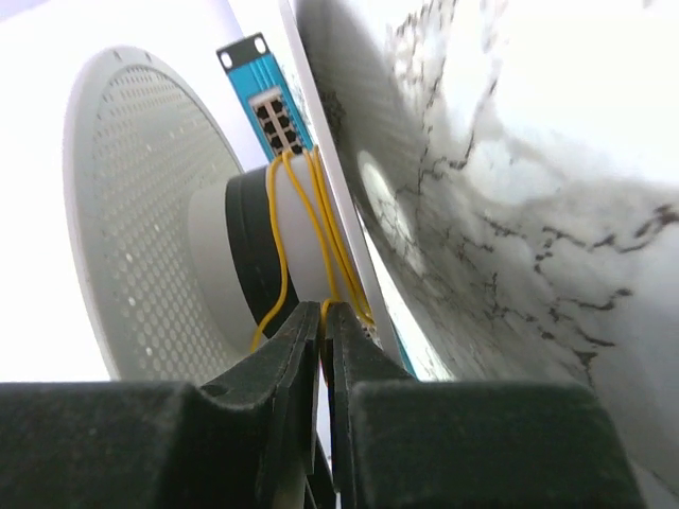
Between the spot at pixel [77, 181] and the spot at pixel [155, 262], the more distant from the lens is the spot at pixel [155, 262].
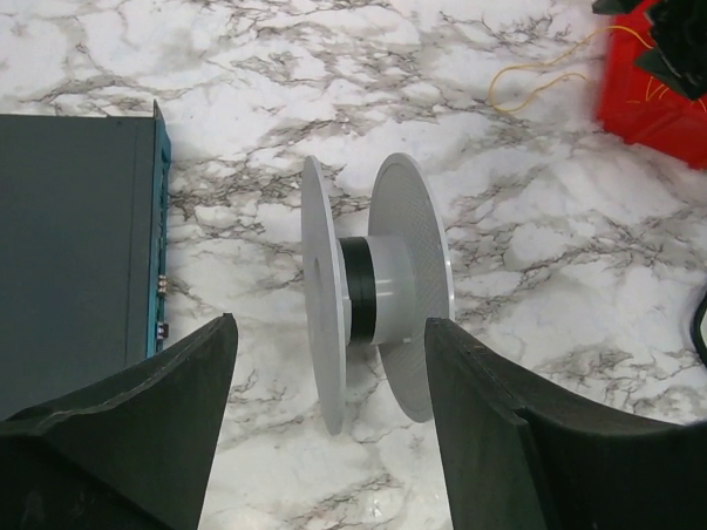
Between the spot at pixel [537, 509] and the spot at pixel [121, 128], the more distant from the lens is the spot at pixel [121, 128].
